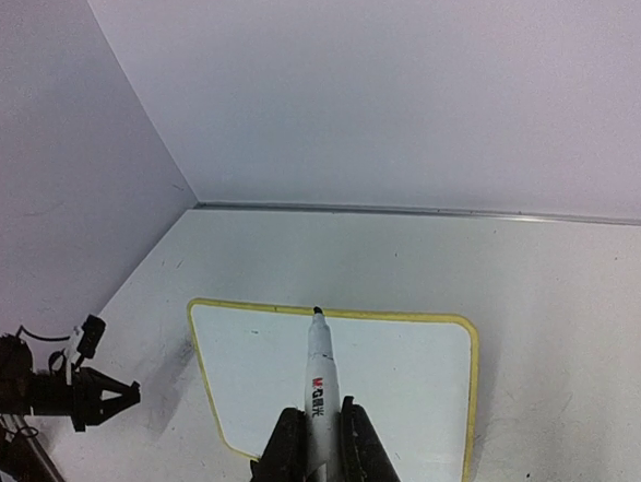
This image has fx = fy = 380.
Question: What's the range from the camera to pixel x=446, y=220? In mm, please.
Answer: Roughly 634 mm.

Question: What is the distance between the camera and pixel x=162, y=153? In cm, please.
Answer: Maybe 96.3 cm.

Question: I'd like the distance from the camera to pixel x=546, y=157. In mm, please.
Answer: Close to 504 mm.

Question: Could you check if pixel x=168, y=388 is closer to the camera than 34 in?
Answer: yes

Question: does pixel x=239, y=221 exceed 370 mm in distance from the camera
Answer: yes

